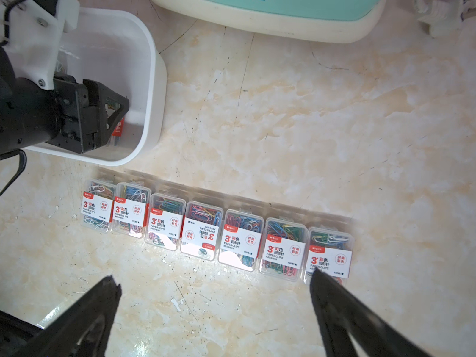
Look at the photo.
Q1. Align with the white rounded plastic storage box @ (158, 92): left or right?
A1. left

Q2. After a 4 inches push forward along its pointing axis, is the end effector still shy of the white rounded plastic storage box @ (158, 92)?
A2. yes

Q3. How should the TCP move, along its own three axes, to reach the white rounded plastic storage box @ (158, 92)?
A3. 2.8 inches to the left, 2.4 inches up, 7.9 inches forward

